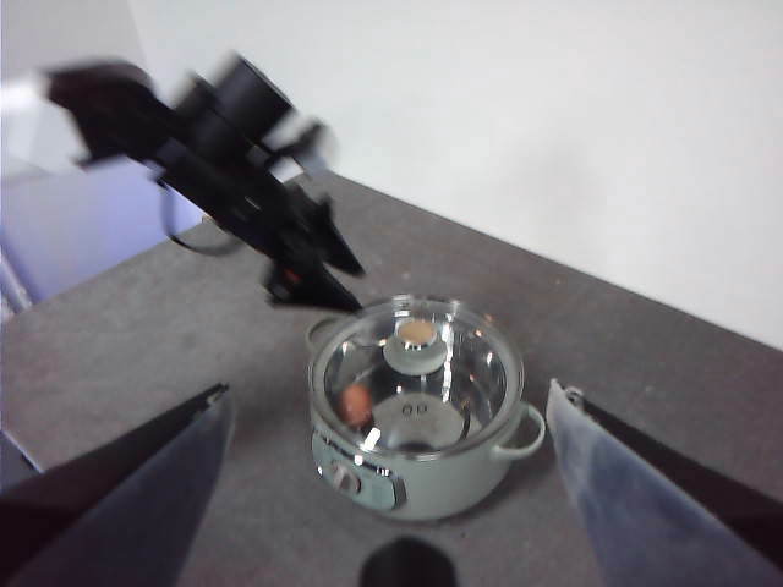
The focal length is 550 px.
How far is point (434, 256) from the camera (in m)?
0.997
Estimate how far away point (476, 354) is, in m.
0.665
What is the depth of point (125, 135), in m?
0.432
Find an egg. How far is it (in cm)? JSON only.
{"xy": [356, 404], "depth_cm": 65.3}
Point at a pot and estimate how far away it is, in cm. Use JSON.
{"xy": [416, 472], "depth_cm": 53.6}
